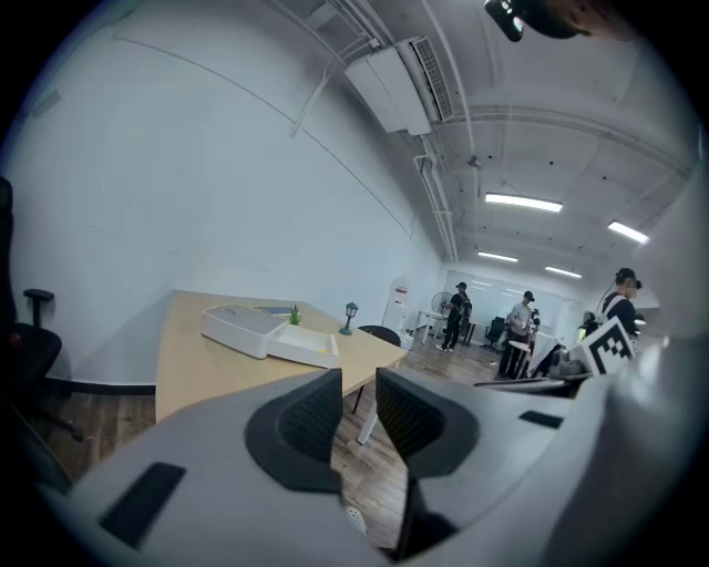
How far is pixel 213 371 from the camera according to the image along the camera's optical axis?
1.036ft

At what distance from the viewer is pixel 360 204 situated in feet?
5.938

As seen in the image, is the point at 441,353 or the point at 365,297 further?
the point at 441,353

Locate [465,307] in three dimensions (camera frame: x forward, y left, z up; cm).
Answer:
(329.3, -238.7, -51.0)

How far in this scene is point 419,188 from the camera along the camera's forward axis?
298.4 cm

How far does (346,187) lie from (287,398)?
184.8 centimetres

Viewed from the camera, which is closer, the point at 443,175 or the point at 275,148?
the point at 275,148

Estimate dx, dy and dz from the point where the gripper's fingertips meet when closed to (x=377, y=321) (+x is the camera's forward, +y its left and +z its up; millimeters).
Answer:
(2597, -321, -567)

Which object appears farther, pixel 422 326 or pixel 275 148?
pixel 422 326

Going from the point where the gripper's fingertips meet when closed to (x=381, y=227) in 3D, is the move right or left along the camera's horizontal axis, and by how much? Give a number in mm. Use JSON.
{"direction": "right", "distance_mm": 330}

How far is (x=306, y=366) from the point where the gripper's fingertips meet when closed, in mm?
479

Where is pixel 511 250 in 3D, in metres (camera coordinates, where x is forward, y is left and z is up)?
(4.143, -4.870, 1.059)

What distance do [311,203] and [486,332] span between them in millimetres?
5852

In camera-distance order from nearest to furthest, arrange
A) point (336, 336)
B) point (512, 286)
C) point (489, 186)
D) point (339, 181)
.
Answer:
point (336, 336) < point (339, 181) < point (489, 186) < point (512, 286)

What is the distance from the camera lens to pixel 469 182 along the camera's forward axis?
294.2 cm

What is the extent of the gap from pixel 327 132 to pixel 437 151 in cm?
156.8

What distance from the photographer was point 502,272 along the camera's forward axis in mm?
4367

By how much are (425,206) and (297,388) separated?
4.122m

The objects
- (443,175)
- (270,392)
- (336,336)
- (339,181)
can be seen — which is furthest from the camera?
(443,175)

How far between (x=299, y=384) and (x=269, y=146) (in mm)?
1455

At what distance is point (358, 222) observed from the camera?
1843mm

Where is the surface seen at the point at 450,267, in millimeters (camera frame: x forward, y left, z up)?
(5154, -3104, 560)

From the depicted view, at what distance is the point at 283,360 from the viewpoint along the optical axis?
1.611 feet

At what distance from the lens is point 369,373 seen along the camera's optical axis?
1.857 ft

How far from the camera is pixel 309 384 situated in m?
0.079

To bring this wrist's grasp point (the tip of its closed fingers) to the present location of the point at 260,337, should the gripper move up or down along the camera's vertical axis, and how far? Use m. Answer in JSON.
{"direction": "down", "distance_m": 0.106}

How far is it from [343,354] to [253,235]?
0.977 m
